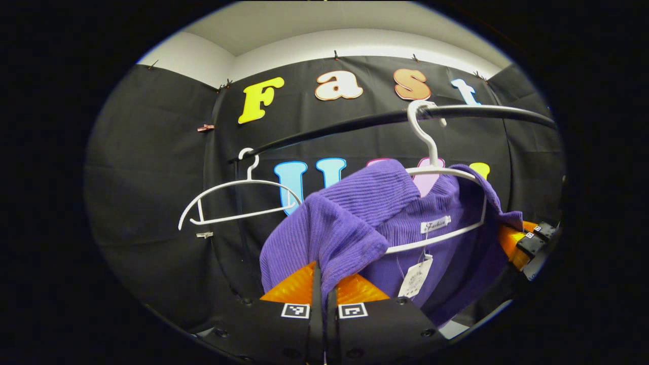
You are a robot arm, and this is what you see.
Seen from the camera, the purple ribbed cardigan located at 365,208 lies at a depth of 14 centimetres.
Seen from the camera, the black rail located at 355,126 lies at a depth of 19 centimetres.
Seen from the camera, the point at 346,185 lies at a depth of 15 centimetres.
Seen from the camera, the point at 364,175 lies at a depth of 15 centimetres.
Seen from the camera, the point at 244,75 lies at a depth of 77 centimetres.
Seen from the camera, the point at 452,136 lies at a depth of 52 centimetres.
